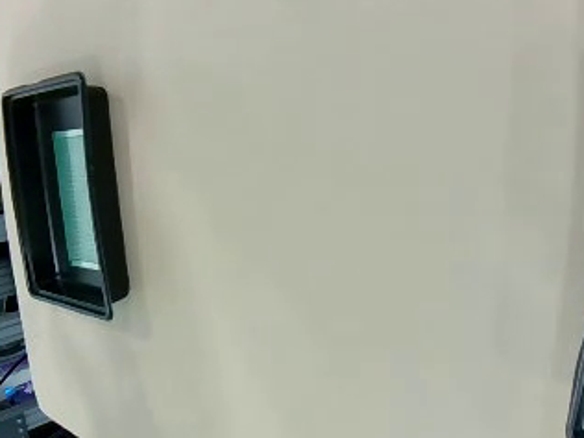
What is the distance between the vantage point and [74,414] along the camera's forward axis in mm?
635

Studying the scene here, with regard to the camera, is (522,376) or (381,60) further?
(381,60)

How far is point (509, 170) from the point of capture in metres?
0.29

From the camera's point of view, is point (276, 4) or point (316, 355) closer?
point (276, 4)

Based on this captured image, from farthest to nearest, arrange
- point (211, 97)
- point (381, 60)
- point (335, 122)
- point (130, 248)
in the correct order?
point (130, 248)
point (211, 97)
point (335, 122)
point (381, 60)

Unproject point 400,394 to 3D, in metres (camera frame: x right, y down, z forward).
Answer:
(0.061, 0.097, 0.357)

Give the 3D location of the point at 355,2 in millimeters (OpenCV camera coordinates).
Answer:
(33, -113, 331)

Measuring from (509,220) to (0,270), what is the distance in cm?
210.4

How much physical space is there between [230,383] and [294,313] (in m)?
0.09

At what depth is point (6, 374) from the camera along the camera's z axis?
6.061ft

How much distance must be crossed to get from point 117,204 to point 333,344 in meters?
0.21

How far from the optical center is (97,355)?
57.4 cm

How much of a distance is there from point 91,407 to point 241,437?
0.22 m

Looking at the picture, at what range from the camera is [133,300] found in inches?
20.26

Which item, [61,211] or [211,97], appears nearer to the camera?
[211,97]

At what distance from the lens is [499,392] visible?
12.36 inches

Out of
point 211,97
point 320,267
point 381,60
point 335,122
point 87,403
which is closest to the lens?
point 381,60

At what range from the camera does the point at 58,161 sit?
0.55m

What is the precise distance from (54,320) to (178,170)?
0.27m

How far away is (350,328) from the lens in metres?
0.37

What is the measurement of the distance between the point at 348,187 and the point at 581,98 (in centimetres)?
13.6

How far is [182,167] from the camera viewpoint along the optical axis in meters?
0.45

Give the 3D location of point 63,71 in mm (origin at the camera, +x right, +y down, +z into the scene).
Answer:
(-189, -128, 525)
